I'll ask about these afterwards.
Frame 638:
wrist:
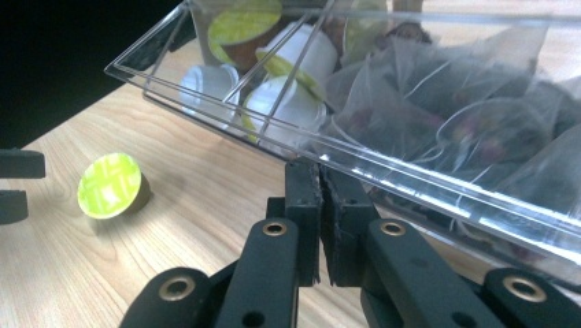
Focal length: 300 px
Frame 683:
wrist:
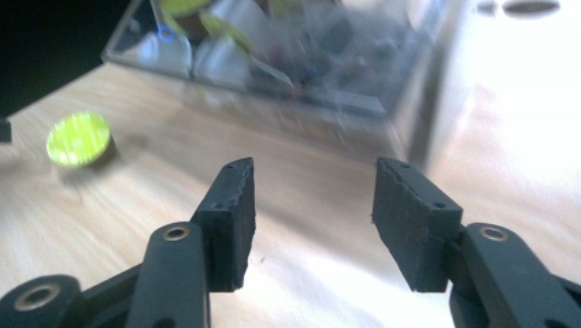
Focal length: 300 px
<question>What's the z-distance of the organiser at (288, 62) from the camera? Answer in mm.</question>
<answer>174</answer>
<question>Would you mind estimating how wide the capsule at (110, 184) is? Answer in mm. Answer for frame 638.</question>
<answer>52</answer>
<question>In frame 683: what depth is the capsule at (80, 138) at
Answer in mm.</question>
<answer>257</answer>
